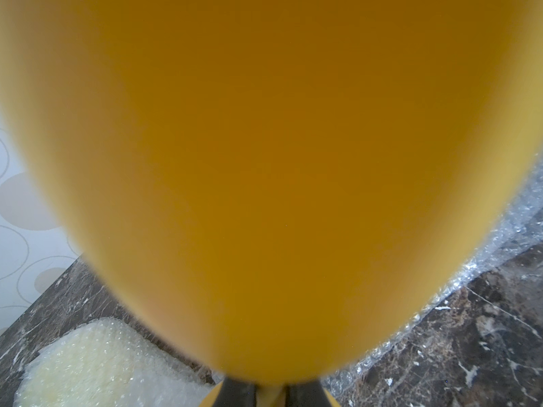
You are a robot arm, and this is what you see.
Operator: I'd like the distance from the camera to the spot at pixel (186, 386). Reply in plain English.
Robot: The depth is 7.6 inches.
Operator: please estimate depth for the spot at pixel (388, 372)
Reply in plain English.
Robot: It's about 7.0 inches away.
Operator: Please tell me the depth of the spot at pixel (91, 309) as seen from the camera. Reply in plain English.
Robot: 13.5 inches.
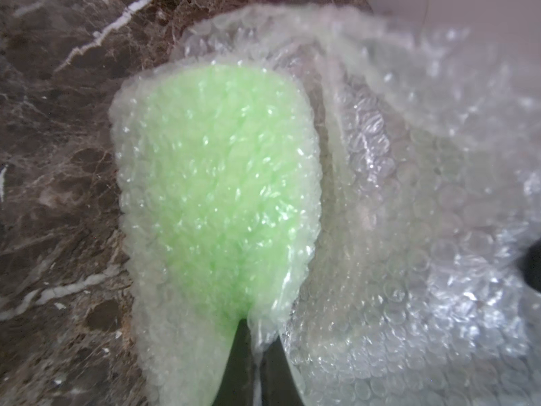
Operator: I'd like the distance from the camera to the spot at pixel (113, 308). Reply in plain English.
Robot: The depth is 4.8 inches.
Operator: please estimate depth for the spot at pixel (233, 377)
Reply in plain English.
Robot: It's about 2.5 inches away.
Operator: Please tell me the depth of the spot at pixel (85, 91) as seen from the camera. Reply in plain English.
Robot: 5.3 inches.
